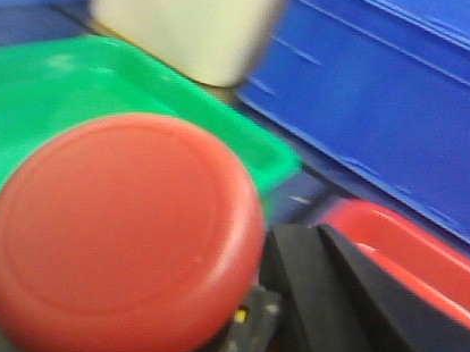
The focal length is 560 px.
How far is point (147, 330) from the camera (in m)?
0.069
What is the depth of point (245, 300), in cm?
8.9
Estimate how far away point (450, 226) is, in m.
0.531
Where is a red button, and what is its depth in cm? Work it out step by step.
Pixel: (123, 236)
Opposite edges: (20, 348), (223, 145)
Apparent size = √((223 - 20)² + (348 - 145)²) = 287 px
Real size ≈ 4.0 cm
Distance = focal length · real size / apparent size = 560 · 4.0 / 287 = 7.8 cm
